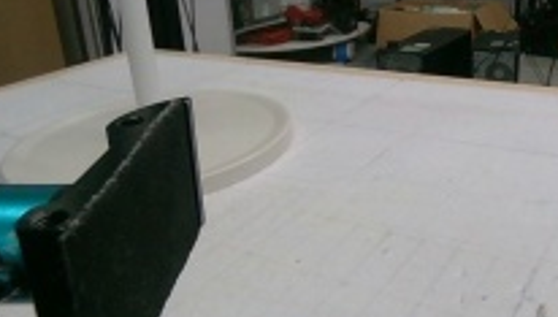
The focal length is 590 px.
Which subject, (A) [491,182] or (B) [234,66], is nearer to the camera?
(A) [491,182]

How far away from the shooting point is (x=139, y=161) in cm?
8.5

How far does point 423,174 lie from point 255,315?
15.4cm

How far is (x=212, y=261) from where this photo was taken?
0.312m

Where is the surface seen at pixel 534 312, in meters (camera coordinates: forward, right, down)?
(0.237, 0.106, 0.064)

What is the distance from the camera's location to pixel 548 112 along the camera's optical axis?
435 millimetres

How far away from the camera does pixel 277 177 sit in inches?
15.53

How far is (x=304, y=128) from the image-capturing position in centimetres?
47.4

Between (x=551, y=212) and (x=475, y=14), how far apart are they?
7.496ft

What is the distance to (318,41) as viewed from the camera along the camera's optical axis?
2.834m

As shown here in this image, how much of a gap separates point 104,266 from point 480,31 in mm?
2528

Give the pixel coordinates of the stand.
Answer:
(199, 134)

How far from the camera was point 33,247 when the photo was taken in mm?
70

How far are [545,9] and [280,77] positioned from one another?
244.1 centimetres

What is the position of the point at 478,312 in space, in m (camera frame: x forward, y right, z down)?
(0.243, 0.084, 0.065)

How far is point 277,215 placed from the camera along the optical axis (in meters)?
0.348

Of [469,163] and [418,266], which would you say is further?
[469,163]

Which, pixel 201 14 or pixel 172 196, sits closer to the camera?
pixel 172 196
